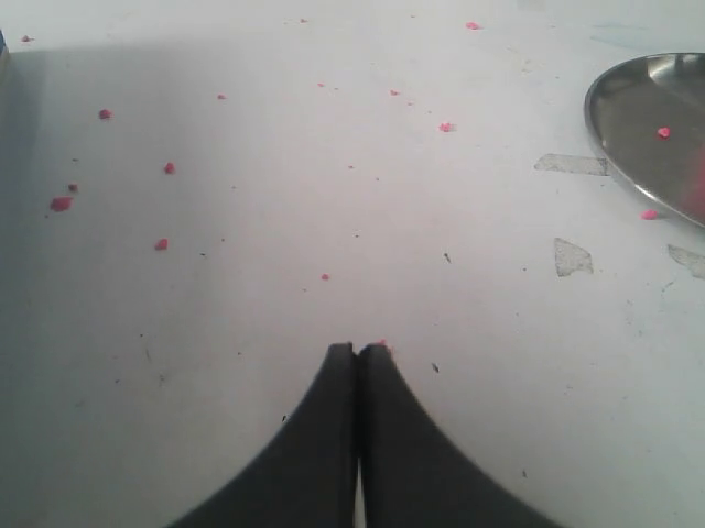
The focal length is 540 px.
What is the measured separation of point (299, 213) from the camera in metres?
0.34

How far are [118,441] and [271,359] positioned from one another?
0.07 metres

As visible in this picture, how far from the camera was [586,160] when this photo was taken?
0.38 metres

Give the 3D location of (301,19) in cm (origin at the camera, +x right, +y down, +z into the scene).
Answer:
(-4.9, -21.7, 53.6)

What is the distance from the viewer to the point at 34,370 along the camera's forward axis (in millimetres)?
255

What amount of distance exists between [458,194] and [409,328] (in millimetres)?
115

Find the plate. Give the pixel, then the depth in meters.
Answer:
[638,110], 0.427 meters

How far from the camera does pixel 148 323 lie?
0.28 m

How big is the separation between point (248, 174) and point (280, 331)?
132 mm

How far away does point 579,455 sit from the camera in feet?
0.76

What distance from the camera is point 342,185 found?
35.8cm

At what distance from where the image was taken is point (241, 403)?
9.69 inches

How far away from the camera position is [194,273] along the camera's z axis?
11.82 inches

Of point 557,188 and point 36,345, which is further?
point 557,188

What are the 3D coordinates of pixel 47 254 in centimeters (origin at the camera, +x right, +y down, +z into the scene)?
(-17.0, 0.8, 30.7)

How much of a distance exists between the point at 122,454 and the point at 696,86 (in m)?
0.49

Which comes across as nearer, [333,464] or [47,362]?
[333,464]

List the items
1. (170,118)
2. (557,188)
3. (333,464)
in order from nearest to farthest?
(333,464) < (557,188) < (170,118)
